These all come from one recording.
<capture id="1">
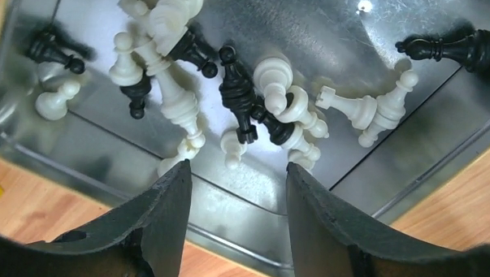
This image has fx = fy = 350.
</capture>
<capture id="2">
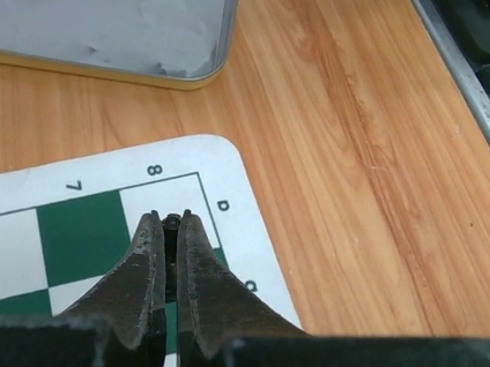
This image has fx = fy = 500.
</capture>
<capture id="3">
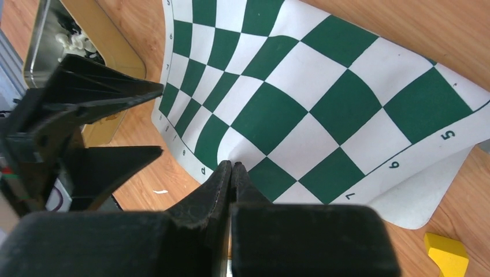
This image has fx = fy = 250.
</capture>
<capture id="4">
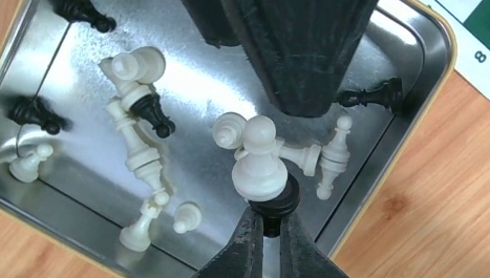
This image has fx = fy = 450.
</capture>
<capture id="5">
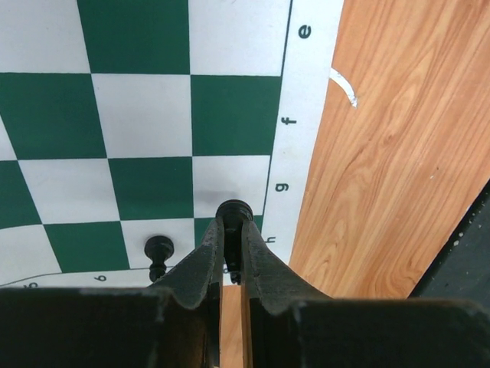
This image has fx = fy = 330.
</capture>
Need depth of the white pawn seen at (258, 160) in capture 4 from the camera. 125 mm
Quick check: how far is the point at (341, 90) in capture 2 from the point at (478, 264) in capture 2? 104 mm
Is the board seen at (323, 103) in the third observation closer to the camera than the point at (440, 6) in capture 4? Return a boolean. True
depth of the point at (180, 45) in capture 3 291 mm
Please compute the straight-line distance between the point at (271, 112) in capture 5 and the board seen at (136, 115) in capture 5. 57 mm
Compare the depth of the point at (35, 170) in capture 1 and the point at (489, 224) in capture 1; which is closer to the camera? The point at (35, 170) in capture 1
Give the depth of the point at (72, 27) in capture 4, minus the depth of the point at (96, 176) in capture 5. 117 mm
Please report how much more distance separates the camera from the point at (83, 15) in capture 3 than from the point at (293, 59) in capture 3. 125 mm
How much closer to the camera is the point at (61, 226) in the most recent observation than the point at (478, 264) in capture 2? 75 mm
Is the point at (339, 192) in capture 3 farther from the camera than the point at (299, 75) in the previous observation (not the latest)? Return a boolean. True
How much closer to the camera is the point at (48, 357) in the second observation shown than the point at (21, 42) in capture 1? 119 mm
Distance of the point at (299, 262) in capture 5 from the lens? 208 mm
